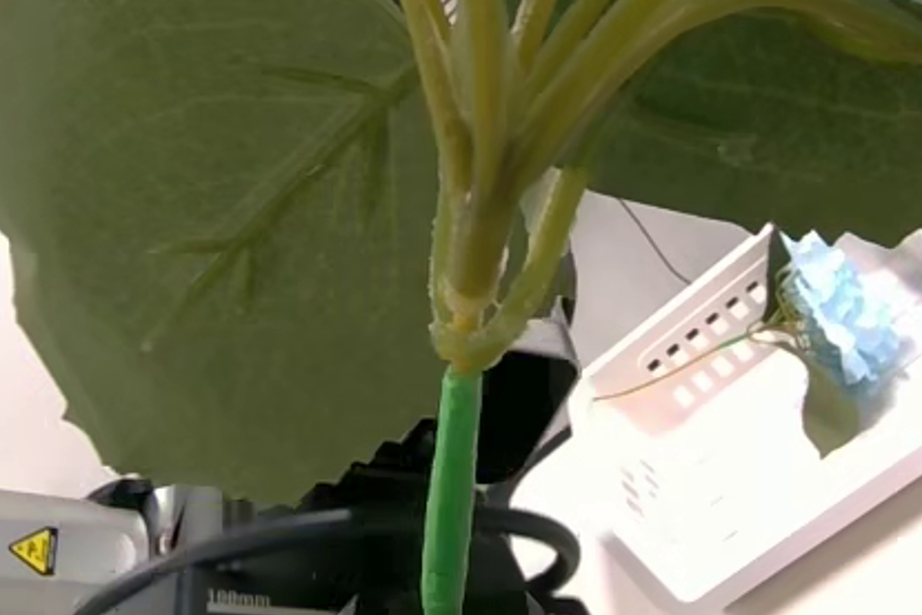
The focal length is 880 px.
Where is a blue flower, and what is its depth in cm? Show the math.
Location: (836, 318)
Endpoints: (791, 263), (887, 374)
Span in pixels = √((887 − 791)² + (374 − 263)²) = 147 px
True span ≈ 11.3 cm
Distance from the camera = focal length × true span ÷ span in pixels = 880 × 11.3 ÷ 147 = 67.6 cm
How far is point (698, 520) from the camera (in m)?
0.76
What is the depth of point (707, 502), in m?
0.77
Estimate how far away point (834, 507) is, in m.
0.63
